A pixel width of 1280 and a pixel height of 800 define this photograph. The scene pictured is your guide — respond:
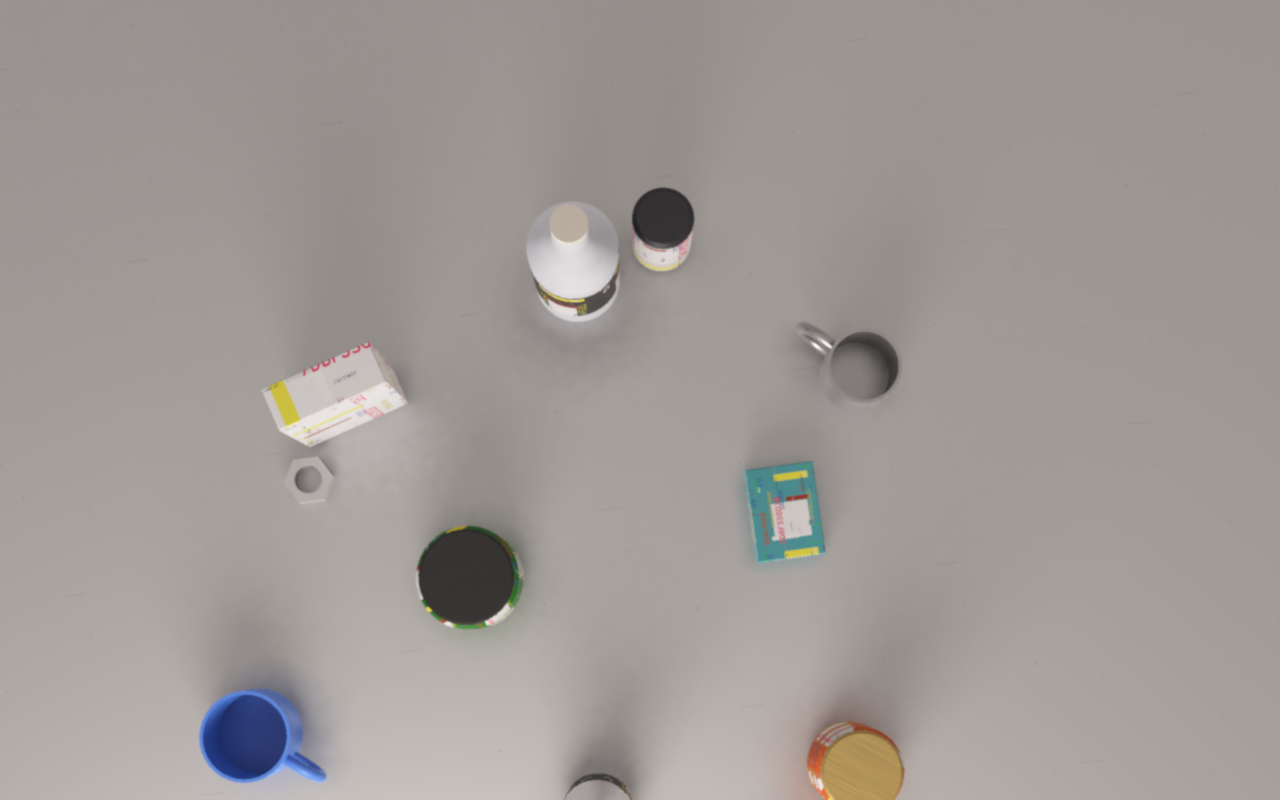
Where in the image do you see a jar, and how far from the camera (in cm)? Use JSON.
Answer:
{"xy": [469, 578], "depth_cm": 199.4}

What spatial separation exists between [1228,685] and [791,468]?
43.5cm

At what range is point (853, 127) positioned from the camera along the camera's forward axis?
213.5 cm

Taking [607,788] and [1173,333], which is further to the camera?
[1173,333]

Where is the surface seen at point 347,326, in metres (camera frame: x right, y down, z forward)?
(-0.263, -0.066, 2.117)

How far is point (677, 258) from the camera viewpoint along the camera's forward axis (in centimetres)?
206.8

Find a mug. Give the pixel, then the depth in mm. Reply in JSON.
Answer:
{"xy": [254, 737], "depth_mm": 2078}

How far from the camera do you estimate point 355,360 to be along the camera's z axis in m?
1.928

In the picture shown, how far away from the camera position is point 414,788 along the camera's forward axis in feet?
6.818

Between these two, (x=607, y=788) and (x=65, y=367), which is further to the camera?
(x=65, y=367)

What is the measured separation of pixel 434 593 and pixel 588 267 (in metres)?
0.314

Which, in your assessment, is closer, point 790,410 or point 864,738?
point 864,738

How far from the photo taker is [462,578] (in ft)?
6.541

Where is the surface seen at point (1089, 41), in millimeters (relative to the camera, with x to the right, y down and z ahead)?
(410, -327, 2144)

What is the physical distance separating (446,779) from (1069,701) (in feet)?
1.825

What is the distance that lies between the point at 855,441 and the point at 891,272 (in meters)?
0.157

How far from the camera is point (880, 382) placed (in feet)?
6.921

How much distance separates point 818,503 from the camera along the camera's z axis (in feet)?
6.789

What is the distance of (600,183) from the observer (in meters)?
2.130
